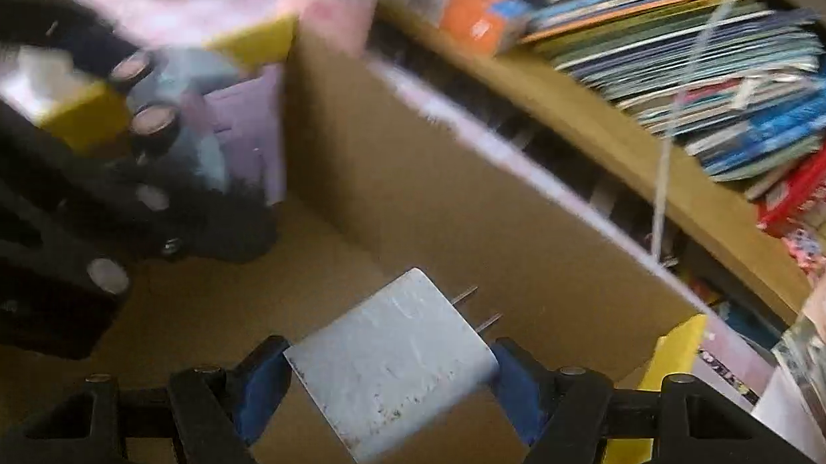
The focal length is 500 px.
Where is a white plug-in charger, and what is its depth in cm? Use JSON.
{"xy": [395, 364], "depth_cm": 12.7}
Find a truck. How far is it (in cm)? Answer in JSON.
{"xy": [230, 118], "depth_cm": 12.5}
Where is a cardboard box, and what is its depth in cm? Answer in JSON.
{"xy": [470, 184], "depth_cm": 21.2}
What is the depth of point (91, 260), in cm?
6.9
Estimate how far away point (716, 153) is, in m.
0.36
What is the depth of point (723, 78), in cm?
32.5
